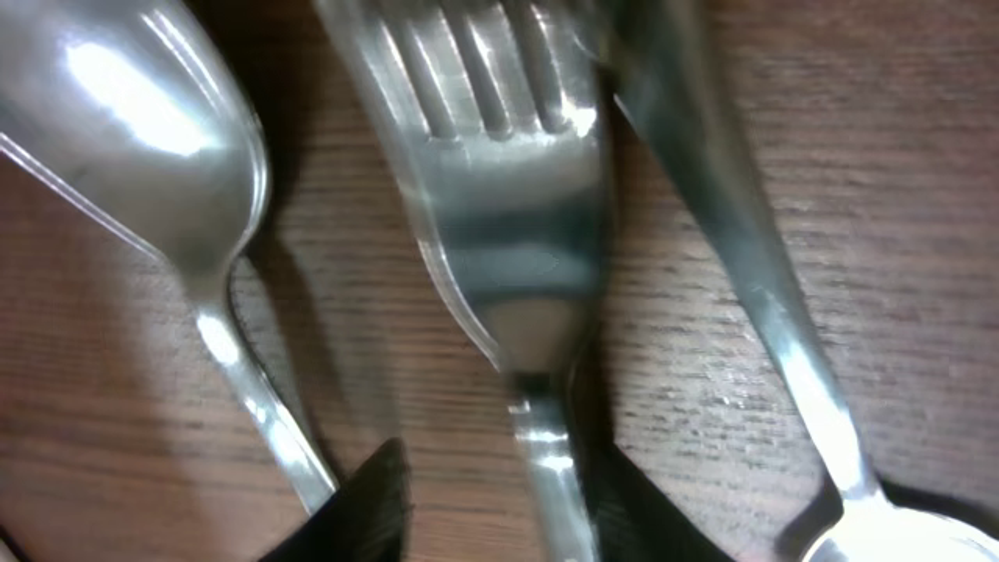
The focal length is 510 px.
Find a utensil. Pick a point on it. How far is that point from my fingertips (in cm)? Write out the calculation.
Where the fingertips would meet: pixel (493, 465), depth ≈ 9.5 cm
Utensil: pixel (470, 69), depth ≈ 6.0 cm
Forward = object depth - fingertip depth = 6.0 - 9.5 = -3.5 cm
Right of the fingertips ≈ -0.3 cm
Down from the fingertips ≈ -6.0 cm
Total distance = sqrt(forward^2 + right^2 + down^2) = sqrt((-3.5)^2 + (-0.3)^2 + (-6.0)^2) = 7.0 cm
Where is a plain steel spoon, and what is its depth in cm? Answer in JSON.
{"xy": [130, 127], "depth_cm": 6.8}
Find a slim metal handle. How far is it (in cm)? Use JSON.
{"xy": [536, 408], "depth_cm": 8.6}
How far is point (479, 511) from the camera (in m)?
0.110
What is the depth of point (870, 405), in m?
0.081
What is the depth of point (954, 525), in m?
0.088
